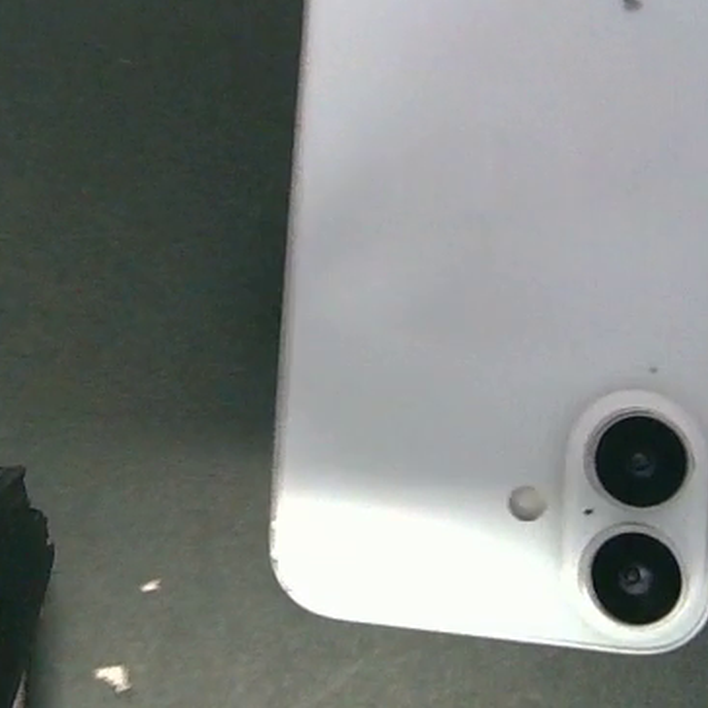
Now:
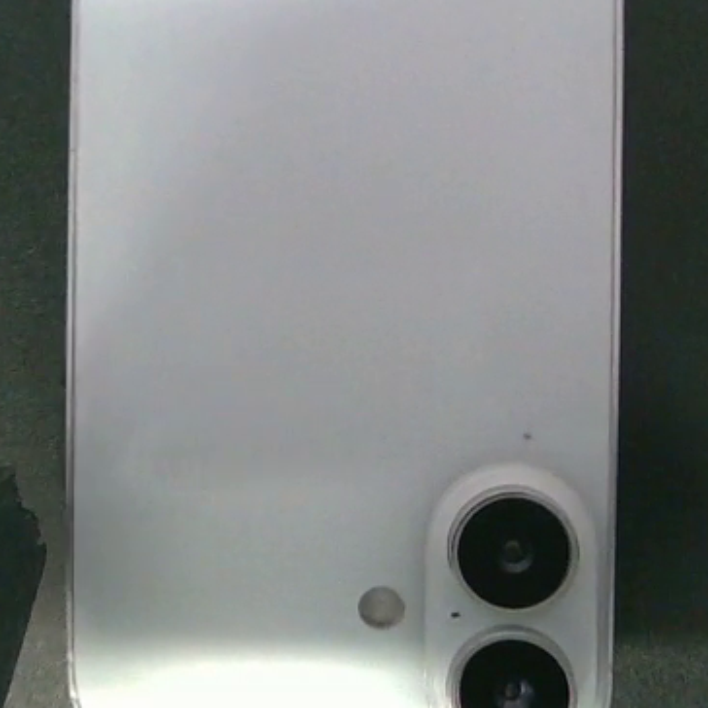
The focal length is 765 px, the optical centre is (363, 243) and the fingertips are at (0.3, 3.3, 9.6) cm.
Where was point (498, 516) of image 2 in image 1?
[628, 433]
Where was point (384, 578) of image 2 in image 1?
[531, 476]
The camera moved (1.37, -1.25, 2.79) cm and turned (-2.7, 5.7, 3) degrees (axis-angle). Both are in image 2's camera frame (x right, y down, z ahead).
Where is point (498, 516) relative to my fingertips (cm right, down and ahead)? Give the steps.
Match in image 1: (628, 433)
Lens distortion: small
Without the rotation = (628, 433) rotated by (2.7, -5.7, -3) degrees = (551, 379)
Shift in y = 379 − 516 = -137 px
Pixels from centre = 379 − 243 = 136 px
Depth = (focal length × move down − pixels from centre × move ahead) ÷ shift = (765 × (-1.25) − 136 × 2.79) ÷ (-137) = (-956.25 − 379.44) ÷ (-137) = -1335.69 ÷ (-137) = 9.7 cm
Right of the camera = (x − centre x) × depth ÷ focal length = (498 − 363) × 9.7 ÷ 765 = 1.7 cm
Down from the camera = (y − centre y) × depth ÷ focal length = (516 − 243) × 9.7 ÷ 765 = 3.5 cm
Offset = (right, down, depth) − fingertips = (1.7, 3.5, 9.7) − (0.3, 3.3, 9.6) = (1.4, 0.2, 0.1) cm
Is that point where the fingertips would close? yes
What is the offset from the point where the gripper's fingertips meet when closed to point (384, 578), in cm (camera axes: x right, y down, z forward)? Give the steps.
Match in image 1: (531, 476)
Lens distortion: small
Without the rotation = (531, 476) rotated by (2.7, -5.7, -3) degrees = (462, 427)
Shift in y = 427 − 578 = -151 px
Pixels from centre = 427 − 243 = 184 px
Depth = (focal length × move down − pixels from centre × move ahead) ÷ shift = (765 × (-1.25) − 184 × 2.79) ÷ (-151) = (-956.25 − 513.36) ÷ (-151) = -1469.61 ÷ (-151) = 9.7 cm
Right of the camera = (x − centre x) × depth ÷ focal length = (384 − 363) × 9.7 ÷ 765 = 0.3 cm
Down from the camera = (y − centre y) × depth ÷ focal length = (578 − 243) × 9.7 ÷ 765 = 4.2 cm
Offset = (right, down, depth) − fingertips = (0.3, 4.2, 9.7) − (0.3, 3.3, 9.6) = (0.0, 0.9, 0.1) cm
Is that point where the fingertips would close? yes
